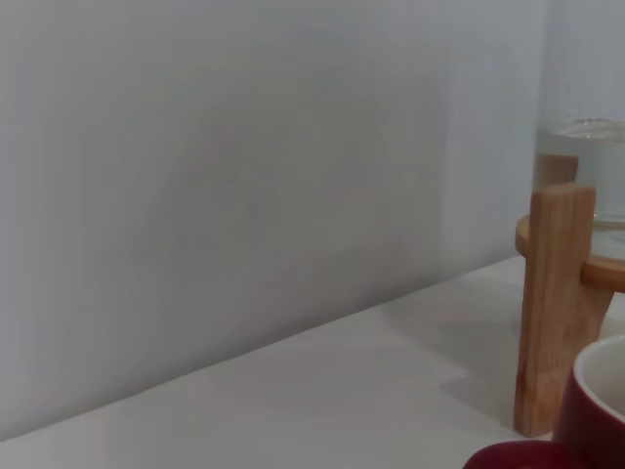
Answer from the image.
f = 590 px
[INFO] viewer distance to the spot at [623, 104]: 55.1 centimeters
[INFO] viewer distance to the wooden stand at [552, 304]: 31.9 centimeters
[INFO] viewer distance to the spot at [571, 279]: 32.0 centimeters
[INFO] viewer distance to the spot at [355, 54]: 44.1 centimeters
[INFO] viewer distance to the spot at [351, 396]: 38.4 centimeters
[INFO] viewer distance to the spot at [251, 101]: 39.4 centimeters
